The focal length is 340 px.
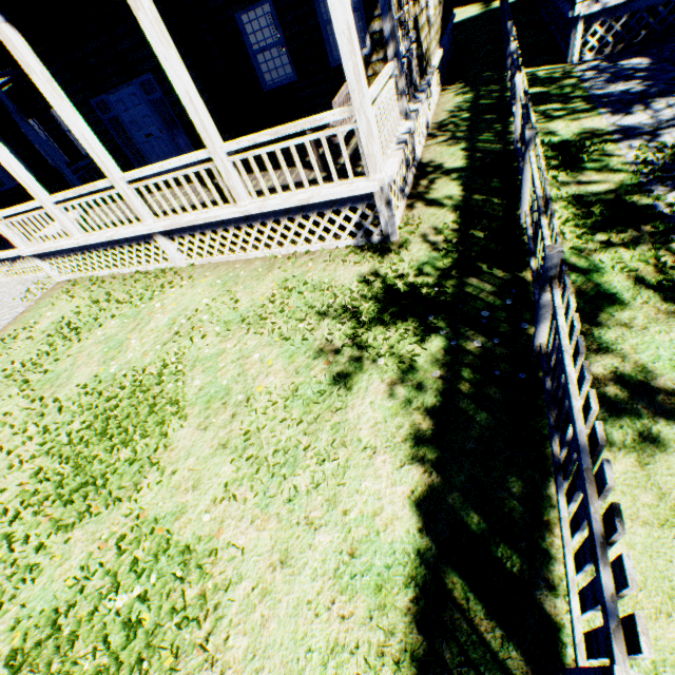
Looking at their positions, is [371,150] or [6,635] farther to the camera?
[371,150]

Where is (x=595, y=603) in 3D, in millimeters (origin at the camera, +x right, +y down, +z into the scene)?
(1287, 1329, 1685)

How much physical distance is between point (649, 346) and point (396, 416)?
2.48 m

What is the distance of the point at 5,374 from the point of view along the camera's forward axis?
22.4ft

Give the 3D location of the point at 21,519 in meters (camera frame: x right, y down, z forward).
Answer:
(-3.87, 2.23, 4.14)

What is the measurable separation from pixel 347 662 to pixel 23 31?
11.0m

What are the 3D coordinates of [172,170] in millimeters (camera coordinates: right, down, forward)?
(-5131, -5197, 10492)

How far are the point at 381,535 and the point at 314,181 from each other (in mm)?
5575

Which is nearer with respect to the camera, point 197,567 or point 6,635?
point 197,567

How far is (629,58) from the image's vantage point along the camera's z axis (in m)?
8.00

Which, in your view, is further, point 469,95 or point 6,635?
point 469,95

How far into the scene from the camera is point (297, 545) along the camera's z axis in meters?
2.97

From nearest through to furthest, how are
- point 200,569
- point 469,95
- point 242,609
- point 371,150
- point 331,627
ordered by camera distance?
point 331,627 < point 242,609 < point 200,569 < point 371,150 < point 469,95

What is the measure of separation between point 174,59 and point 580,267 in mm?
6007

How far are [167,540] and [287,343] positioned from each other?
264 centimetres

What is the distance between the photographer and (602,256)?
4133 millimetres

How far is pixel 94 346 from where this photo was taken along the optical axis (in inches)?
259

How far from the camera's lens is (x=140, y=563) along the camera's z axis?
331 cm

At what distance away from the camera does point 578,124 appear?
6.58 m

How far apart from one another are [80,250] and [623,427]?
36.2 ft

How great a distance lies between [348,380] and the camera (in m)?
4.05

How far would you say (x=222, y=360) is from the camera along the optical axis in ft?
16.6

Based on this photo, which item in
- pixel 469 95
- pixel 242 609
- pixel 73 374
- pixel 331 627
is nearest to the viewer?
pixel 331 627
